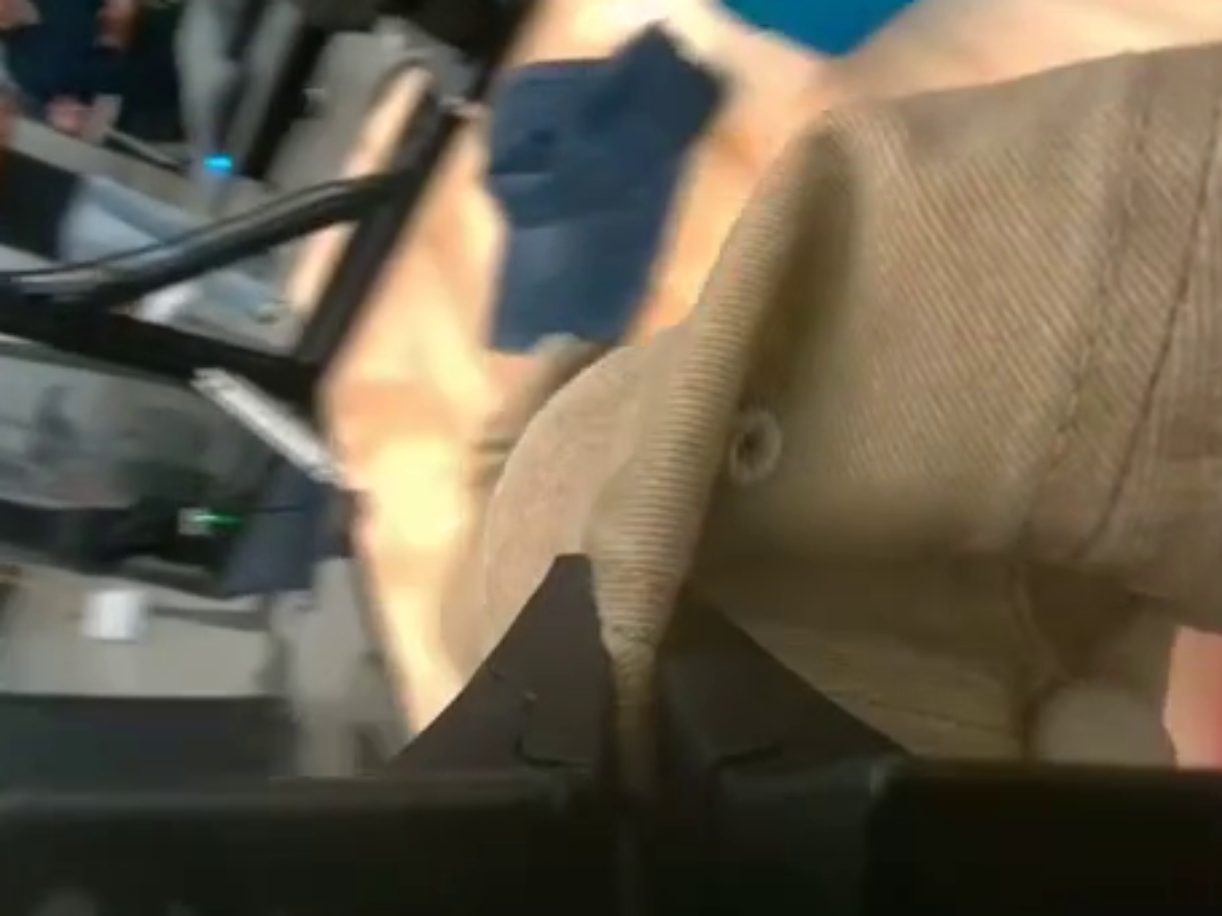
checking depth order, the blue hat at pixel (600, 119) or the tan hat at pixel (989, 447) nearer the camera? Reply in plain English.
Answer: Between the blue hat at pixel (600, 119) and the tan hat at pixel (989, 447), the lens is nearest to the tan hat.
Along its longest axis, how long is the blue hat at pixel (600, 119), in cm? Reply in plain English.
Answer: At its longest, the blue hat at pixel (600, 119) measures roughly 18.0 centimetres.
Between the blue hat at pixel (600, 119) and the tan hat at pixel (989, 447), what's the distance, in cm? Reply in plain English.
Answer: The segment joining the blue hat at pixel (600, 119) and the tan hat at pixel (989, 447) has a length of 38.9 centimetres.
